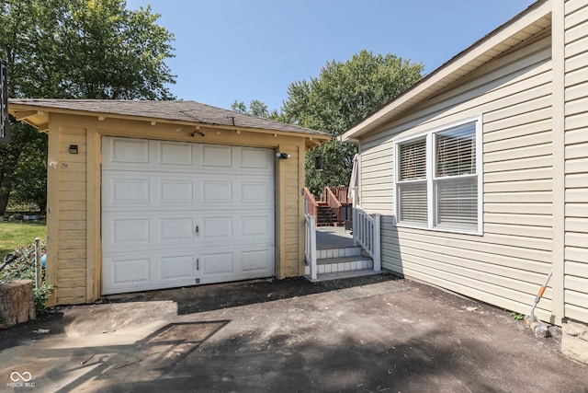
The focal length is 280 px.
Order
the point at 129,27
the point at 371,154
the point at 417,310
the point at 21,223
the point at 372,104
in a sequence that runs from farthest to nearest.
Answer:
the point at 372,104
the point at 129,27
the point at 21,223
the point at 371,154
the point at 417,310

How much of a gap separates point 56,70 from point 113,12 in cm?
445

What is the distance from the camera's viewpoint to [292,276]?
17.4ft

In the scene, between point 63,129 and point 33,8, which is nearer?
point 63,129

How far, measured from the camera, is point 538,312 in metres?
3.24

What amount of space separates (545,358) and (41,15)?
1967 cm

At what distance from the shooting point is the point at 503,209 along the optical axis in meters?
3.61

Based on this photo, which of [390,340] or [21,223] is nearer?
[390,340]

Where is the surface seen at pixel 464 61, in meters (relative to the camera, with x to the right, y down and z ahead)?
(2.42, -1.92, 3.94)

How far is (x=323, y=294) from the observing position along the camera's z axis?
4.43 m

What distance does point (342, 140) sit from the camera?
6.82m

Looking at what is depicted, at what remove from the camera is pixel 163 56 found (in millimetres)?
16516

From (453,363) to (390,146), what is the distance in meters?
3.94

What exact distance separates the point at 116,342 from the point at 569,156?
4809mm

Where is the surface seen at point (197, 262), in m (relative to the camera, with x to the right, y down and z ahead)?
(-1.68, 1.15, 4.79)

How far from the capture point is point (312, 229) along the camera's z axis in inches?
203

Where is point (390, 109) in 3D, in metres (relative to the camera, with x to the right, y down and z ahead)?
(1.80, -1.62, 5.18)

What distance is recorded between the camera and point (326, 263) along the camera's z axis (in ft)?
18.1

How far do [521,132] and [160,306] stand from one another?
17.3 ft

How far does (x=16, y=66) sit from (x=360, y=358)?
18110mm

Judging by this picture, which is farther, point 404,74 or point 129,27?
point 404,74

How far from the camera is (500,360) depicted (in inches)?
99.0

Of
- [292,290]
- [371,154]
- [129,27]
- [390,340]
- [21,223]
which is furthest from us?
[129,27]
